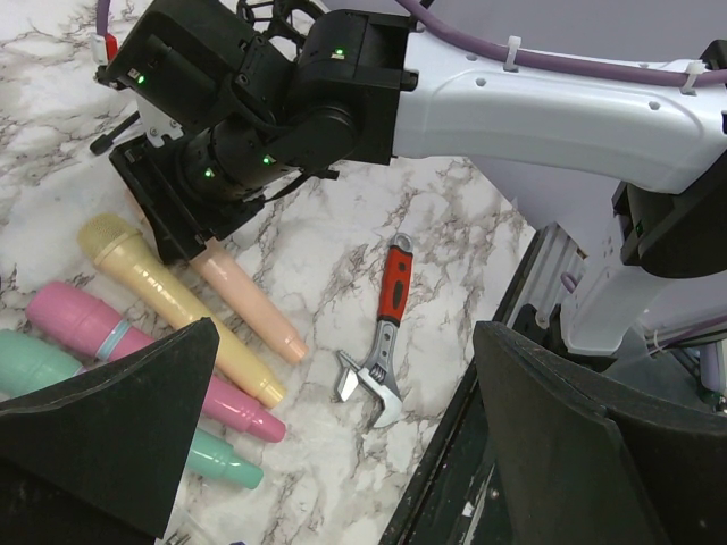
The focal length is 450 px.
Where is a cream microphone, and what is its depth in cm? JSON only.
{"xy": [117, 249], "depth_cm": 37.7}
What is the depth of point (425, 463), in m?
0.504
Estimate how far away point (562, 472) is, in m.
0.085
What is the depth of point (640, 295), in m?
0.386
